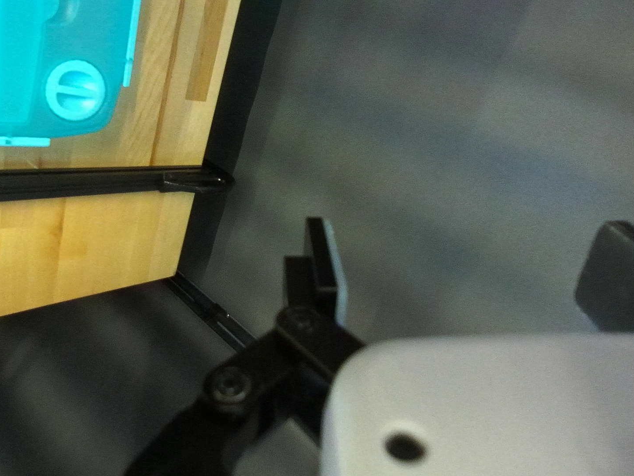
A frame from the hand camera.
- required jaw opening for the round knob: 1.6 inches
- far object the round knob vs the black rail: the black rail
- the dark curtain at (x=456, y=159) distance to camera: 19.8 inches
